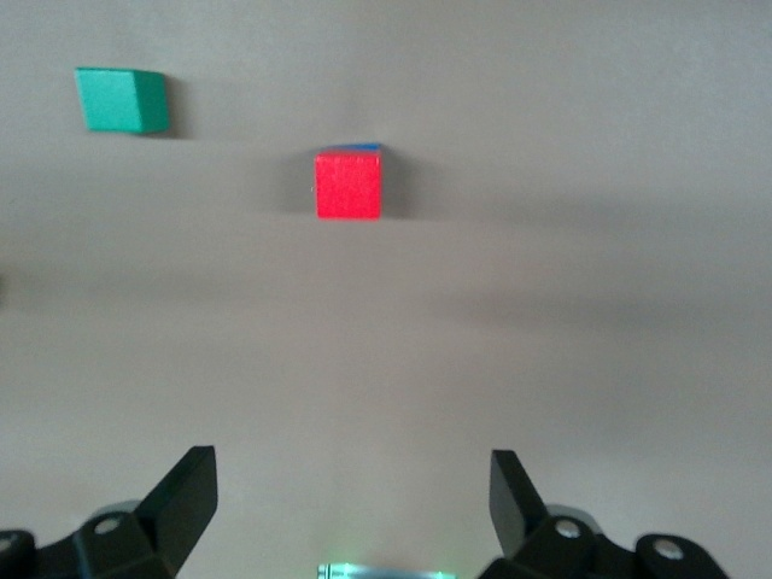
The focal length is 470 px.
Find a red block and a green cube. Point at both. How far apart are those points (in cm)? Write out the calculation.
Red block: pixel (350, 185), depth: about 36.6 cm
Green cube: pixel (122, 100), depth: about 38.3 cm
Offset in the image plane: about 20.5 cm
Depth offset = 38.3 - 36.6 = 1.7 cm
Total distance = sqrt(offset in the image plane^2 + depth offset^2) = sqrt(20.5^2 + 1.7^2) = 20.6 cm
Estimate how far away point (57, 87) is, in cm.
42.8
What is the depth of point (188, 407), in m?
0.56
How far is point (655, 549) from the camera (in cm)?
9.6
